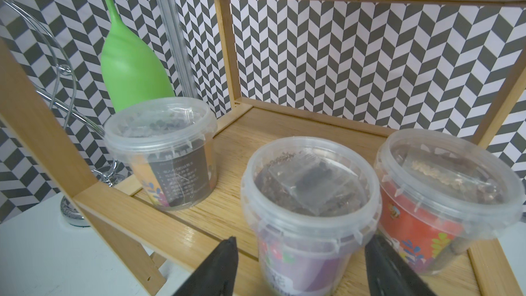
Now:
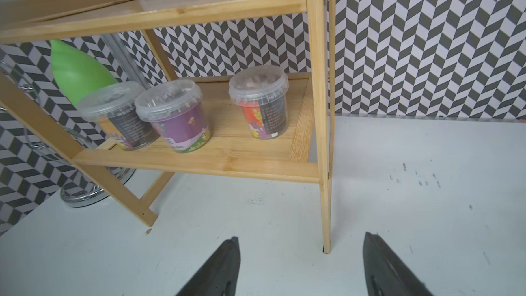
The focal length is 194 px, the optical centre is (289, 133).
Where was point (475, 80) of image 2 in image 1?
out of view
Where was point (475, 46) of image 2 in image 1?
out of view
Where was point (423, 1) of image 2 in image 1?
out of view
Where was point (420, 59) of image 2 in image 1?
out of view
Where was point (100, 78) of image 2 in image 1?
[153, 78]
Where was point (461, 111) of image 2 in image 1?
out of view
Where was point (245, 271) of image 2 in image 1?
out of view
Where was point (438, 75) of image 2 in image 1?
out of view
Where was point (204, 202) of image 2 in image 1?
hidden
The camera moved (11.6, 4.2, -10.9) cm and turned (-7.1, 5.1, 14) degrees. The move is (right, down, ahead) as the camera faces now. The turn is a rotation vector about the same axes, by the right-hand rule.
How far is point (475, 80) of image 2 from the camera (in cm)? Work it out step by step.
Same point in image 1: out of view, so can't triangulate
Depth ≈ 45.5 cm
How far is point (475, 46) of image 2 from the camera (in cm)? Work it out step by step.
Same point in image 1: out of view, so can't triangulate
Depth ≈ 41.5 cm
